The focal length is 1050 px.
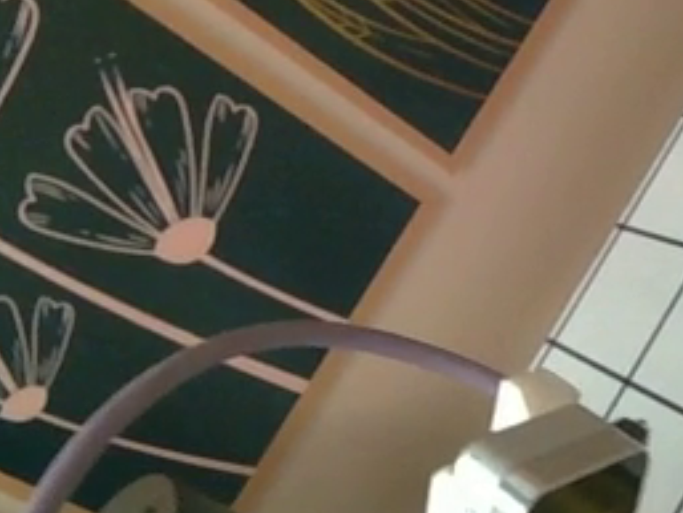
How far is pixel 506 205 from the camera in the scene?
0.82 metres

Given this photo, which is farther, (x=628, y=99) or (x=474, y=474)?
(x=628, y=99)

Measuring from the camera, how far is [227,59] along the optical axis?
2.431 ft

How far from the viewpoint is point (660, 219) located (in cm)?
72.3

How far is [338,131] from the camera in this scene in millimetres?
773

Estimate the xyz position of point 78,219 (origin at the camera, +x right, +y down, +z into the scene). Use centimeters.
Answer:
(-17.0, -2.5, 72.9)

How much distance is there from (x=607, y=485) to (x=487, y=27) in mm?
606

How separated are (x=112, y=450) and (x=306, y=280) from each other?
0.578ft

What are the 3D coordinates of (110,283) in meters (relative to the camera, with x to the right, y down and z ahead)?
(-0.152, 0.017, 0.743)

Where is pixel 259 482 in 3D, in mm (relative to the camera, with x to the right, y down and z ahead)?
(-57, 165, 798)

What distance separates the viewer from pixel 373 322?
2.637 ft

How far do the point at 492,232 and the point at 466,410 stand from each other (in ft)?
0.47

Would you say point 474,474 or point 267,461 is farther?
point 267,461

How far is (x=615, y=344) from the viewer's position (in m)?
0.69

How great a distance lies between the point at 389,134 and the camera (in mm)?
785

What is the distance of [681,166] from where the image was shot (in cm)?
73.3

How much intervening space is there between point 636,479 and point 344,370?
0.56 metres

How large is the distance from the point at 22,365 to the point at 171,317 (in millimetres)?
99

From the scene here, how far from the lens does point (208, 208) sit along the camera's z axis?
755 millimetres

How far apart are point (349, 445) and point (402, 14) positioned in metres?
0.33
